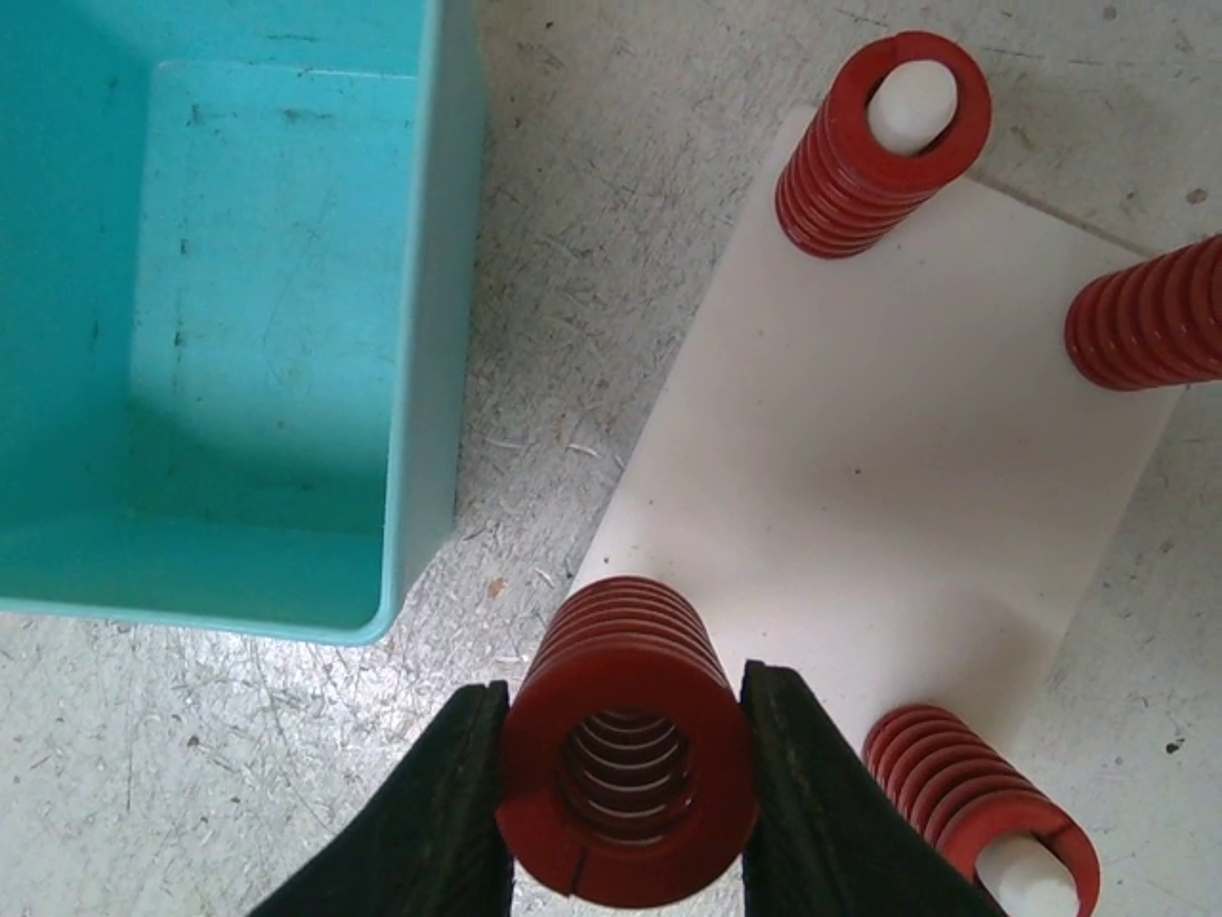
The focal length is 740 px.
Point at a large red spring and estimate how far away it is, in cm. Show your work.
Pixel: (1142, 325)
Endpoints: (1140, 264), (1155, 387)
Apparent size = √((1155 - 1140)² + (387 - 264)²) = 124 px
Actual size ≈ 2.9 cm
Depth = focal length × actual size / apparent size = 740 × 2.9 / 124 = 17.3 cm
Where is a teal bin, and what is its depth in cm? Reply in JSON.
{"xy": [239, 180], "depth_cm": 20.2}
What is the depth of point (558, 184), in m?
0.202
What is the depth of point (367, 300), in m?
0.202
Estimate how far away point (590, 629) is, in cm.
9.6
